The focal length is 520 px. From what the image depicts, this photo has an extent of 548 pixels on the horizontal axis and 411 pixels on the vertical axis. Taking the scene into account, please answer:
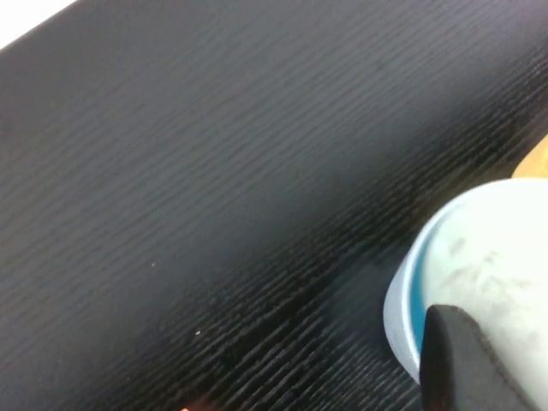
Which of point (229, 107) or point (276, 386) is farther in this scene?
point (229, 107)

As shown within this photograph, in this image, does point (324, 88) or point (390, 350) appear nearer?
point (390, 350)

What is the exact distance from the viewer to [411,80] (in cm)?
28.7

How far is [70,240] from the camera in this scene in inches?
10.19

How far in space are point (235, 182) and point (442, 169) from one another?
10.8cm

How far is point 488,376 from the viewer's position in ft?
0.27

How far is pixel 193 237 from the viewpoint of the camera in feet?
0.85

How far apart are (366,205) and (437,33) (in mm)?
111

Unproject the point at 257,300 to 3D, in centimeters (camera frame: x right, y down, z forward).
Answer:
(-0.9, 4.3, 25.2)

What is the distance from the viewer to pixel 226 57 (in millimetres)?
290

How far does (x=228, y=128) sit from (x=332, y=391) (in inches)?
5.61

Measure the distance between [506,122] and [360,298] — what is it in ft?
0.41

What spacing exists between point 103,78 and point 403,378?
0.716 ft

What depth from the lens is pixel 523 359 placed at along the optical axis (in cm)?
9.8

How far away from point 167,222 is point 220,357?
71 millimetres

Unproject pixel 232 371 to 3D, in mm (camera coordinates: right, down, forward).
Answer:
(-20, 75, 242)

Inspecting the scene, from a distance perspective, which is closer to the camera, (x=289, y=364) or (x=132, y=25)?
(x=289, y=364)

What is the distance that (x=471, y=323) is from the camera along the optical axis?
10.2cm

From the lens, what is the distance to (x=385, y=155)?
27.5cm

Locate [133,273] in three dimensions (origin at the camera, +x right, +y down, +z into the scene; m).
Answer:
(-0.070, 0.031, 0.254)

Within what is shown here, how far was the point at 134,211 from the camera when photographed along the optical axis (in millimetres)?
263
